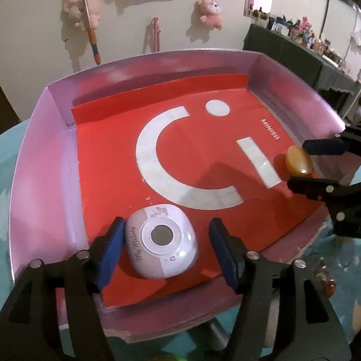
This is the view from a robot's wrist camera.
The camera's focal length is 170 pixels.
Operator: How far away does the lilac-walled tray near (38, 172) sit from the point where this was shot in m? Digits only.
Robot: 0.096
Operator: How far away does the spot at pixel (184, 266) sit from the point where this was shot in m? Digits only.
Robot: 0.097
Operator: How far away does the ball near (298, 164) sit from the point where this was shot in m? Digits only.
Robot: 0.152
Operator: How far away does the spot at pixel (291, 183) sit from the point where this was shot in m? Digits only.
Robot: 0.141
Operator: How far away does the spot at pixel (292, 181) sit from the point where this was shot in m? Digits only.
Robot: 0.138
Operator: How far away does the spot at pixel (266, 47) sit from the point where this was shot in m? Digits only.
Robot: 0.842
Operator: The spot at pixel (198, 313) vs the spot at pixel (147, 170): is the first one farther from the camera? Yes or no?
Robot: No
Operator: What is the depth value of the spot at pixel (152, 286) in m? Digits only.
Robot: 0.105
